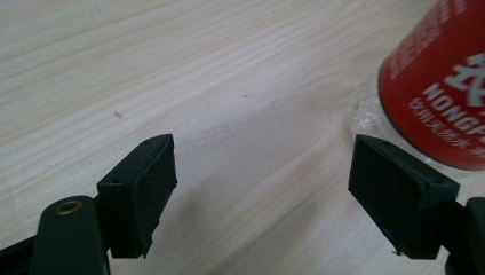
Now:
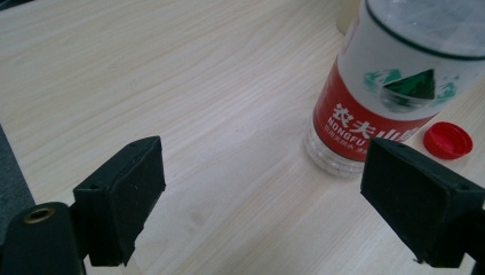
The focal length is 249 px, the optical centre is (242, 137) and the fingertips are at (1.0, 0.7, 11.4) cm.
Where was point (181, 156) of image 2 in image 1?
[156, 127]
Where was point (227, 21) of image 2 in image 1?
out of view
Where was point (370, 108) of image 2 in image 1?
out of view
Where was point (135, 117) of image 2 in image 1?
[92, 60]
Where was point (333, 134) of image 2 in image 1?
[429, 117]
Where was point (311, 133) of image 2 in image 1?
[358, 110]
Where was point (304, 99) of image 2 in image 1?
[348, 59]
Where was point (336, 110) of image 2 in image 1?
[463, 69]
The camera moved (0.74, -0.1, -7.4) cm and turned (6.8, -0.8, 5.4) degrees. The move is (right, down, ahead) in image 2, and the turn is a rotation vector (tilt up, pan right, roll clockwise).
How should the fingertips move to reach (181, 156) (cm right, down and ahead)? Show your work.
In image 1: (156, 127)
Lens distortion: small
Without the rotation = (156, 127) rotated by (-6.8, 0.8, -5.4) degrees = (160, 165)
Parallax in x = 160 - 181 = -21 px
Pixels from centre = 160 - 242 = -82 px
Depth = (focal length · move right - pixels from centre · move ahead) / parallax = (249 · 0.74 - (-82) · (-7.4)) / (-21) = (184.26 - 606.8) / (-21) = -422.54 / (-21) = 20.1 cm
Right of the camera = (x - centre x) · depth / focal length = (181 - 242) · 20.1 / 249 = -4.9 cm
Down from the camera = (y - centre y) · depth / focal length = (156 - 137) · 20.1 / 249 = 1.5 cm
From the fingertips = (right, down, depth) - fingertips = (-4.9, 1.5, 20.1) - (1.0, 0.7, 11.4) = (-5.9, 0.8, 8.7) cm
Between the fingers? no
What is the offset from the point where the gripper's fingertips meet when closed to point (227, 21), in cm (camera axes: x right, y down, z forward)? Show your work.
In image 1: out of view, so can't triangulate
Estimated depth ≈ 30.7 cm
Right of the camera = (x - centre x) · depth / focal length = (227 - 242) · 30.7 / 249 = -1.8 cm
Down from the camera = (y - centre y) · depth / focal length = (21 - 137) · 30.7 / 249 = -14.3 cm
From the fingertips = (right, down, depth) - fingertips = (-1.8, -14.3, 30.7) - (1.0, 0.7, 11.4) = (-2.8, -15.0, 19.3) cm
Between the fingers? no
